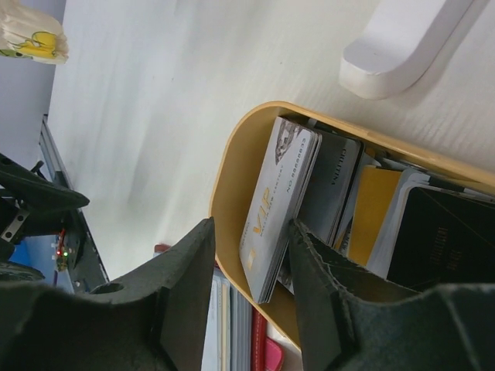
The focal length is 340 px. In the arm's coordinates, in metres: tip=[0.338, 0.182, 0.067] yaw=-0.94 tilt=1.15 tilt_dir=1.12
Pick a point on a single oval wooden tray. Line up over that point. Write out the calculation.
Single oval wooden tray: at (226, 182)
Going straight down, the gripper lands at: (268, 223)
Gap right in the image ≈ -0.042 m
Gap up in the image ≈ 0.022 m
Image right, in the arm's axes = (cos(yaw), sin(yaw)) = (cos(-0.94), sin(-0.94)) = (0.590, -0.808)
Image up, in the arm's axes = (-sin(yaw), cos(yaw)) = (0.808, 0.590)
Move = gap right × image right + gap up × image up = -0.042 × (0.590, -0.808) + 0.022 × (0.808, 0.590) = (-0.007, 0.047) m
Target = tip + move = (0.338, 0.182) + (-0.007, 0.047) = (0.331, 0.229) m
Length of the move = √((-0.007)² + 0.047²) = 0.048 m
Lined up before moving (within 0.02 m)? 0.048 ≥ 0.02, so no
